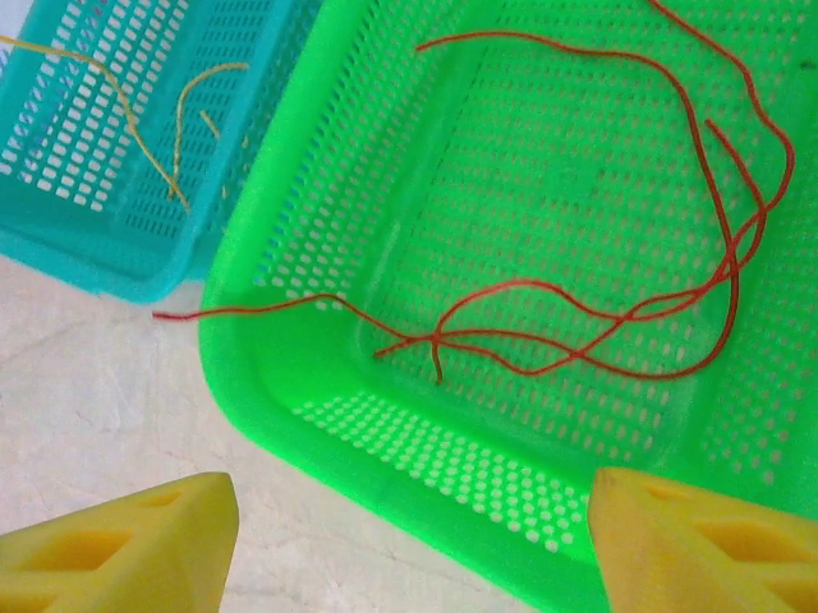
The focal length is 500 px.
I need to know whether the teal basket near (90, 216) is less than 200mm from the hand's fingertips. No
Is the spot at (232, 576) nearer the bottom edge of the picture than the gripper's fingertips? Yes
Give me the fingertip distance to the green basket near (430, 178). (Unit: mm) 260
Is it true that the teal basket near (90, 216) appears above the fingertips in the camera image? Yes
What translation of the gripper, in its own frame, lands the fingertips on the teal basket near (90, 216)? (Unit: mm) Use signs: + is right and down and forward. [-274, 46, 353]
